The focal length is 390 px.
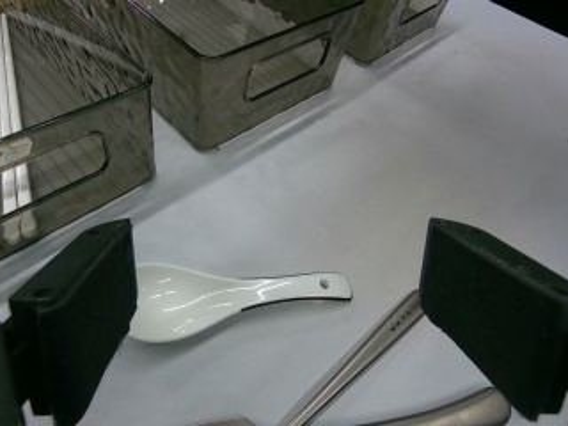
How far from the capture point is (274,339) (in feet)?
0.677

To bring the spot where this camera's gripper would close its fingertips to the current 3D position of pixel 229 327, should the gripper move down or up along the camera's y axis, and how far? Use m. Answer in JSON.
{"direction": "down", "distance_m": 0.054}

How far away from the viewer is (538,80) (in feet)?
1.390

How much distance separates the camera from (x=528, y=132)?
365mm

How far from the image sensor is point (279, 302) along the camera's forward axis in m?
0.209

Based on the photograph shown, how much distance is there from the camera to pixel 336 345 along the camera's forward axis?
21.2 centimetres

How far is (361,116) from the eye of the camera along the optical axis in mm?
334

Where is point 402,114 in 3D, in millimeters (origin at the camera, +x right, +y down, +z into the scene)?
(102, -86, 346)

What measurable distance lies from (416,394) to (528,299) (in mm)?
158

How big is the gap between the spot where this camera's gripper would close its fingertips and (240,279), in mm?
105

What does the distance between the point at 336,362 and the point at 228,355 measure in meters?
0.058

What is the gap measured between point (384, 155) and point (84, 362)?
0.278 meters

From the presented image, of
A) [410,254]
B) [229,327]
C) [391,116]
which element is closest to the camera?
[229,327]

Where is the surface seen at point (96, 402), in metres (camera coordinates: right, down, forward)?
(-0.087, 0.088, 0.171)

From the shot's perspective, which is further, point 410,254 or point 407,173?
point 407,173

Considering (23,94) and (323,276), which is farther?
(23,94)

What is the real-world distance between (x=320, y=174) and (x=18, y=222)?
7.60 inches

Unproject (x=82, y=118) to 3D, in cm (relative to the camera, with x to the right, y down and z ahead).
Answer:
(-9.5, -4.5, 17.4)

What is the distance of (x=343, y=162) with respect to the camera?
0.972ft

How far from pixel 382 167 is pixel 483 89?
6.84 inches

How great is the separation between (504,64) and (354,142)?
238 millimetres

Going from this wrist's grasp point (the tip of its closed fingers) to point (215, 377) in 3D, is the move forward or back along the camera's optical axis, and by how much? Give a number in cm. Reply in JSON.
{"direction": "forward", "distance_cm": 7.5}

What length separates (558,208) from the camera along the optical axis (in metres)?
0.312

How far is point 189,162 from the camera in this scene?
0.874 ft

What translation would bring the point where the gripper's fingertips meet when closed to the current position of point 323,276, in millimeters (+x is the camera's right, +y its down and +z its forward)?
(23, 28, 109)

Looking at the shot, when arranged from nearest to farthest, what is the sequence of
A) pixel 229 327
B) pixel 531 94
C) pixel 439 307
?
1. pixel 439 307
2. pixel 229 327
3. pixel 531 94

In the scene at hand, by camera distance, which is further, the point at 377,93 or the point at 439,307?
the point at 377,93
